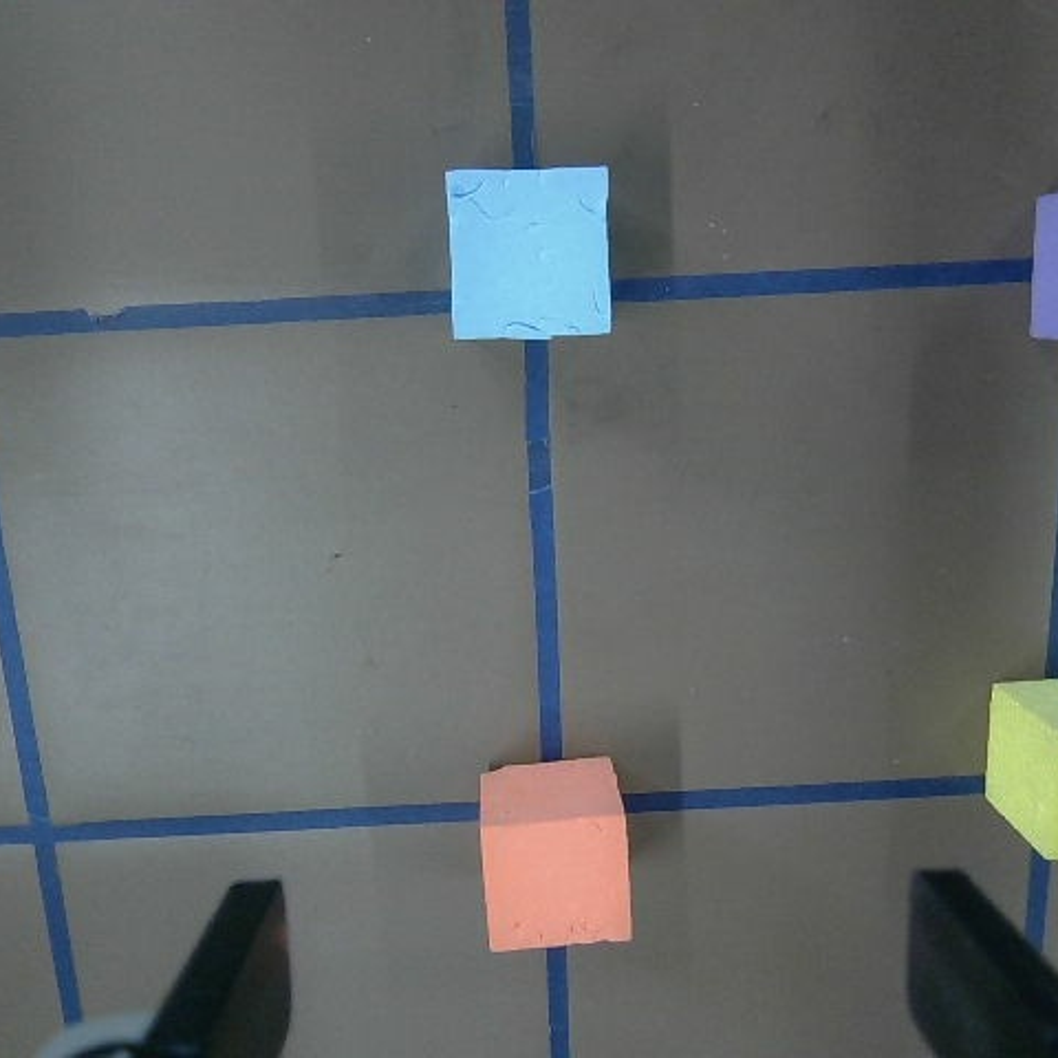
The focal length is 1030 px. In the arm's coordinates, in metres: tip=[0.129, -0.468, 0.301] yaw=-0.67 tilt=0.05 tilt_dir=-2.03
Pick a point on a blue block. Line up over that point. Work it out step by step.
Blue block: pixel (527, 232)
Where the gripper would land: (537, 551)
Error right in the picture ~ -0.003 m
Error up in the picture ~ 0.130 m
Picture right, in the arm's axes = (cos(yaw), sin(yaw)) = (cos(-0.67), sin(-0.67)) = (0.784, -0.621)
Picture up, in the arm's axes = (-sin(yaw), cos(yaw)) = (0.621, 0.784)
Move = error right * picture right + error up * picture up = -0.003 * (0.784, -0.621) + 0.130 * (0.621, 0.784) = (0.078, 0.104) m
Target = tip + move = (0.129, -0.468) + (0.078, 0.104) = (0.207, -0.364) m
Distance to move = sqrt(0.078**2 + 0.104**2) = 0.130 m
Already lined up (within 0.02 m)? 0.130 >= 0.02, so no
